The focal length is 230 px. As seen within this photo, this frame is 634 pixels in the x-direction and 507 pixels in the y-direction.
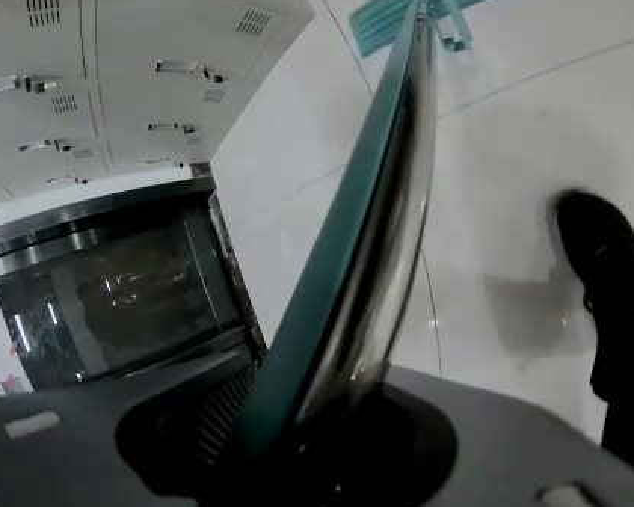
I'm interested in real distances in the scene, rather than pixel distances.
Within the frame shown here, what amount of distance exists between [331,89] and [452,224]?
14.68 inches

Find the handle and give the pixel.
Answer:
[378,208]

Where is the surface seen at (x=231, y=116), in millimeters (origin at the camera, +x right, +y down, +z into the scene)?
(-298, -498, 707)

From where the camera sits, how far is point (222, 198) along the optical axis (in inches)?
40.37

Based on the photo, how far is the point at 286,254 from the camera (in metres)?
0.751

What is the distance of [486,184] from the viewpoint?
306mm

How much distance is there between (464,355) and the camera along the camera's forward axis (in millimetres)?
402

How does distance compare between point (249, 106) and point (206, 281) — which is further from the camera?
point (206, 281)

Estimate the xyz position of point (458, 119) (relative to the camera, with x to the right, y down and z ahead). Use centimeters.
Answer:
(22.6, -20.3, 30.2)

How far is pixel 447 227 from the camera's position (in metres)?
0.372

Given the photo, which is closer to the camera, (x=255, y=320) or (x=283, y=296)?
(x=283, y=296)

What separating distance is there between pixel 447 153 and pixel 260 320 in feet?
3.363

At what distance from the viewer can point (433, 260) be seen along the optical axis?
40.6cm

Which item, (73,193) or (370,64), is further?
(73,193)

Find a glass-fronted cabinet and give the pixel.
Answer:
(100, 287)

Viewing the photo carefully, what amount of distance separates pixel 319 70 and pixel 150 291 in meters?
1.189

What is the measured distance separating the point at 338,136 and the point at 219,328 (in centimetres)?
116.8

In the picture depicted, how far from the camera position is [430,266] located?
0.413 metres

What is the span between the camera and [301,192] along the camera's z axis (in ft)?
2.000
